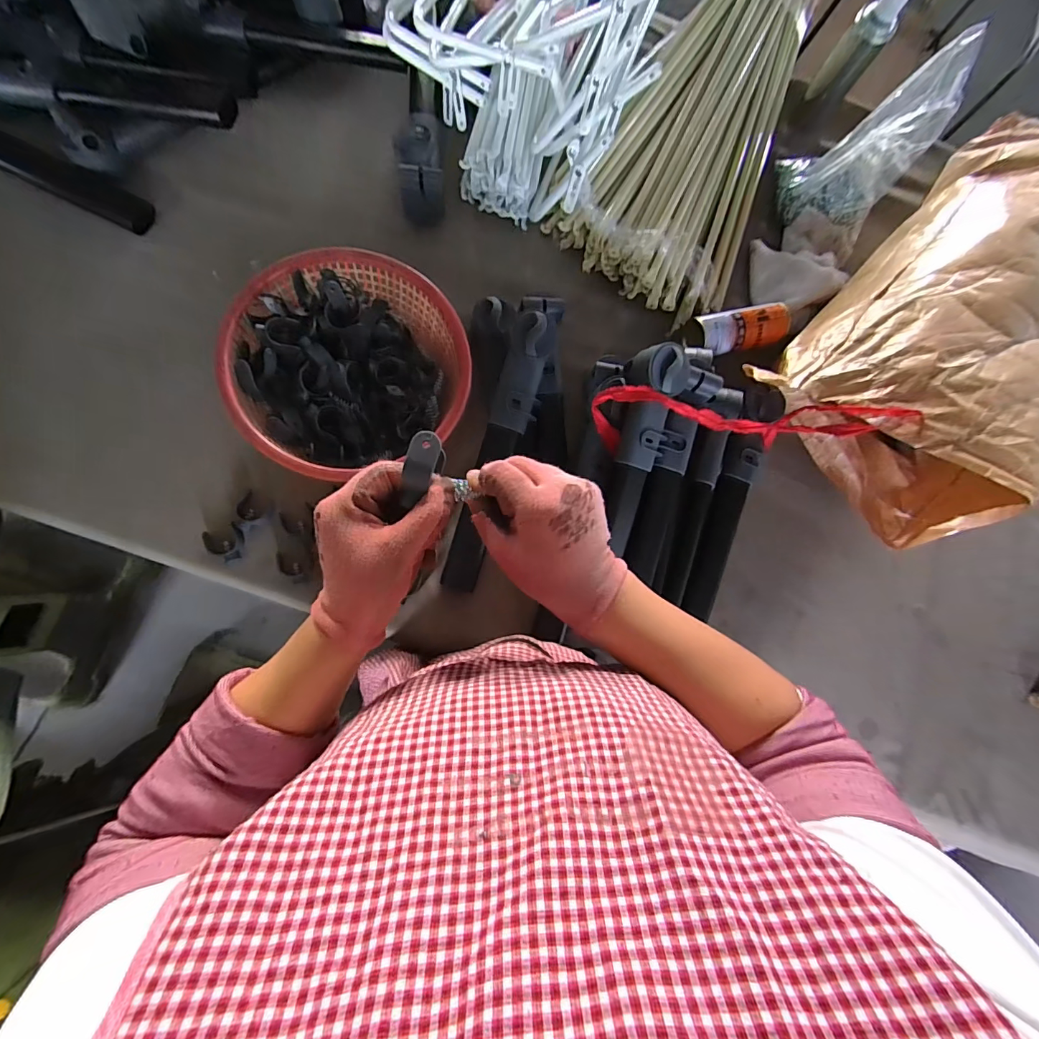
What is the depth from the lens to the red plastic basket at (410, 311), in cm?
60.5
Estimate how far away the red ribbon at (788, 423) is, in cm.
60.0
